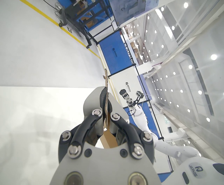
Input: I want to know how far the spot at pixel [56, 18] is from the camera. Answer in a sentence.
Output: I'd estimate 5.1 ft.
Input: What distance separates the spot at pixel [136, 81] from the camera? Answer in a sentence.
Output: It's roughly 10.5 ft from the lens.
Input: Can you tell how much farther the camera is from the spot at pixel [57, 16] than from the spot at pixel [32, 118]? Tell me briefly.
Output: Roughly 4.5 ft.
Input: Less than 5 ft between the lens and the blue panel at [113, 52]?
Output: No
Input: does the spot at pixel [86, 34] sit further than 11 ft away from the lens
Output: No
